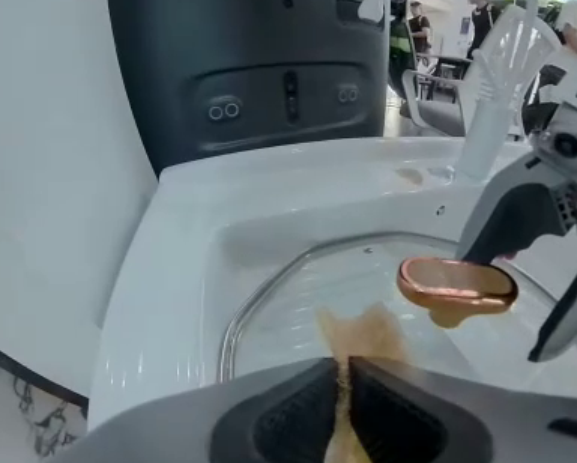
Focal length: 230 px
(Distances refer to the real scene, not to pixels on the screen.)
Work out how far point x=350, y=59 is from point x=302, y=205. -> roughly 338 mm
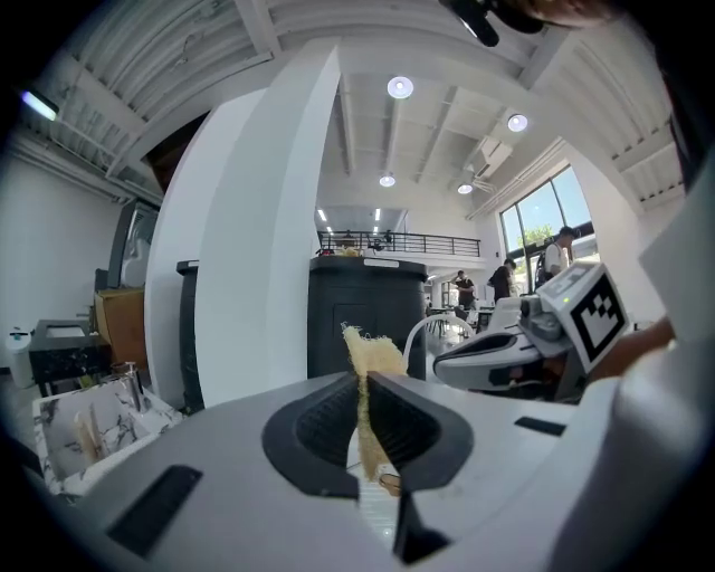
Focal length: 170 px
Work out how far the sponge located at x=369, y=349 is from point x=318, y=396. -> roughly 54 mm
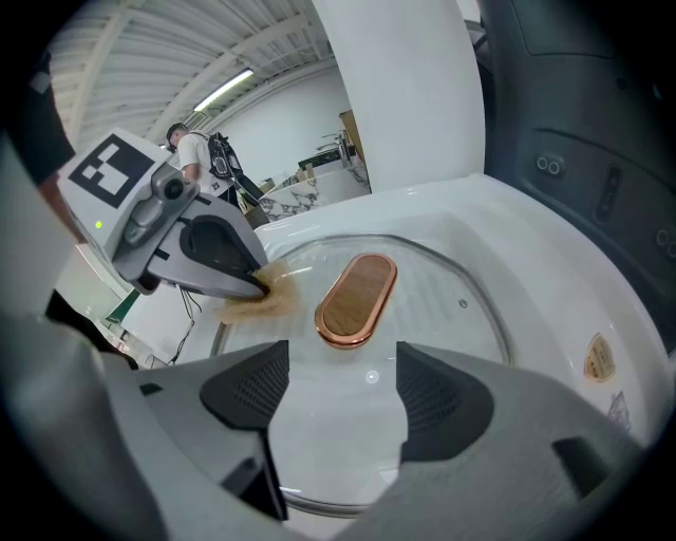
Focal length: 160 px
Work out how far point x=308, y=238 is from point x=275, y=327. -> roughly 151 mm
